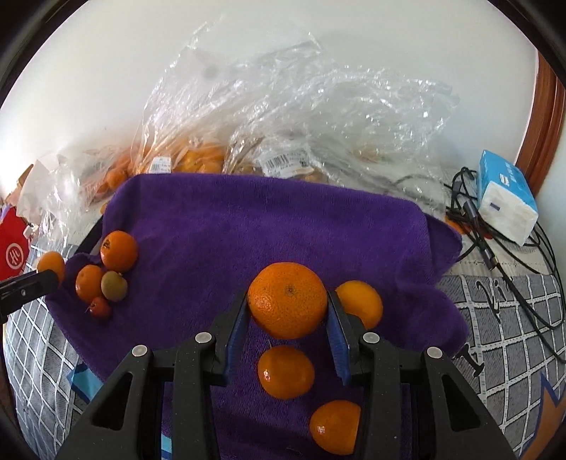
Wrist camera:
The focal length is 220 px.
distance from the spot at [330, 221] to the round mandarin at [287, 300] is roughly 103 mm
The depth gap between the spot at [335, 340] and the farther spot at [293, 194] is 103 mm.
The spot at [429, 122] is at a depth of 185 mm.
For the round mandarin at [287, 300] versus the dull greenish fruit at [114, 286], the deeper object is the dull greenish fruit.
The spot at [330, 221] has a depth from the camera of 184 mm.
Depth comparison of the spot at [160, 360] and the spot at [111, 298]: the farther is the spot at [111, 298].
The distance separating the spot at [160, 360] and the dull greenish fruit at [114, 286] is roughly 127 mm.
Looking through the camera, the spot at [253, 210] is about 204 mm away.
